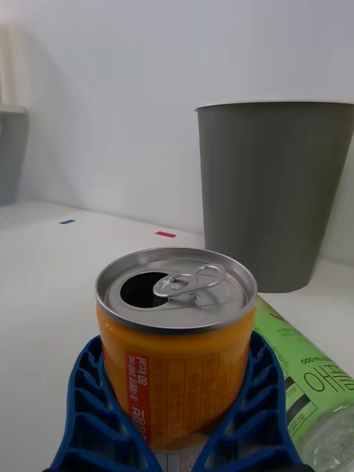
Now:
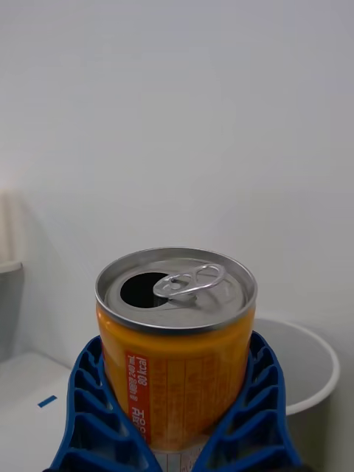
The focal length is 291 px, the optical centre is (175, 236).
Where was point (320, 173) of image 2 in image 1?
out of view
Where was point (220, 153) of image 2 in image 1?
out of view
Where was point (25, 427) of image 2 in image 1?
[51, 232]
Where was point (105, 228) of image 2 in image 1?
[131, 46]
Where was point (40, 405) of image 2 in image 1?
[59, 223]
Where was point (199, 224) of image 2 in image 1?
[239, 22]
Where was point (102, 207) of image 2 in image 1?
[130, 20]
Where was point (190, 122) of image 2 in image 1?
out of view
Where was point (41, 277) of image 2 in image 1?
[50, 117]
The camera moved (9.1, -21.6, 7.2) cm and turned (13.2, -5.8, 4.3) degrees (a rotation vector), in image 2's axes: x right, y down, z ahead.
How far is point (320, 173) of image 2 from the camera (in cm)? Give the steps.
Same point in image 1: out of view, so can't triangulate
Depth ≈ 32.5 cm
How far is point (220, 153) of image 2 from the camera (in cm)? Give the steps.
Same point in image 1: out of view, so can't triangulate
Depth ≈ 39.5 cm
